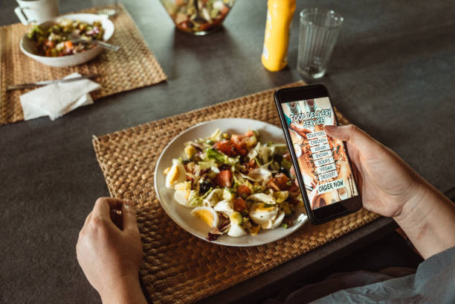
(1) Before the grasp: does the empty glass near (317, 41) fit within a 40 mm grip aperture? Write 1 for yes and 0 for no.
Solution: 0
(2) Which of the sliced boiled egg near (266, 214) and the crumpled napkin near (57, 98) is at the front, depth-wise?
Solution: The nearer one is the sliced boiled egg.
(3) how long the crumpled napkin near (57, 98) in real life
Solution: 145 mm, roughly.
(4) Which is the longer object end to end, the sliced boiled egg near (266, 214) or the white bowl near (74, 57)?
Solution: Looks like the white bowl.
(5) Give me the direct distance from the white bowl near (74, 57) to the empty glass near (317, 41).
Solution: About 464 mm, straight-line.
